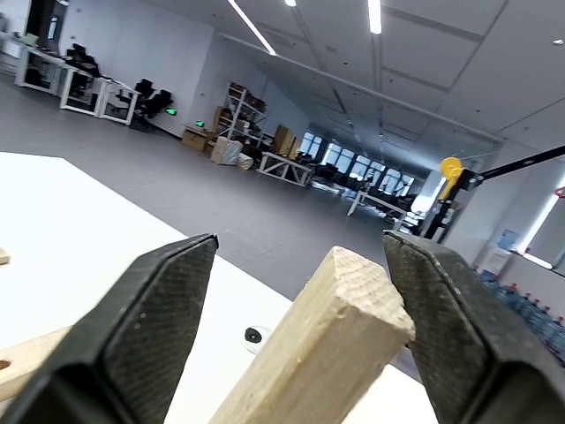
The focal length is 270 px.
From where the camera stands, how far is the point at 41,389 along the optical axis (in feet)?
0.139

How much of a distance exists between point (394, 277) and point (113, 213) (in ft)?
1.812

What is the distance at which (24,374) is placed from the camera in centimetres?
18.3

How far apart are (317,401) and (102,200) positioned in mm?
603

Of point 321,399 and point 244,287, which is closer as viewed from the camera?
point 321,399

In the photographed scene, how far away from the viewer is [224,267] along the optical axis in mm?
480

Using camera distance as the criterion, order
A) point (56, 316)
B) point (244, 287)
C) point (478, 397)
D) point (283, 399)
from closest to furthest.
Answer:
point (478, 397) → point (283, 399) → point (56, 316) → point (244, 287)

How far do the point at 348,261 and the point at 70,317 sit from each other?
326mm

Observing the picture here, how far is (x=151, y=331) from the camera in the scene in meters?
0.061

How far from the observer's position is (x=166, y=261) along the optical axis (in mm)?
69

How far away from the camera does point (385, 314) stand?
67 millimetres

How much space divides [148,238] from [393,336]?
49.1 cm

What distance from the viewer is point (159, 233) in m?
0.501

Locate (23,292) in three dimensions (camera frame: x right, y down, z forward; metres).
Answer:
(-0.282, 0.071, 0.280)

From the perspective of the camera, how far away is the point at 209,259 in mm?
95

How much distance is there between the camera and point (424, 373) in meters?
0.075

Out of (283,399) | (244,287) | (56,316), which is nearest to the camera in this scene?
(283,399)

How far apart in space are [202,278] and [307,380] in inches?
1.79

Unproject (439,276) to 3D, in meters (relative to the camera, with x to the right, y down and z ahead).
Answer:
(0.037, 0.013, 0.067)

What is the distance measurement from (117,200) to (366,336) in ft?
2.035

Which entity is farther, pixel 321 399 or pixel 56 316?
pixel 56 316

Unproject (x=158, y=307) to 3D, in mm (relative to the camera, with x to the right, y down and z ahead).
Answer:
(-31, 20, 64)

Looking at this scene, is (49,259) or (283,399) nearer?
(283,399)
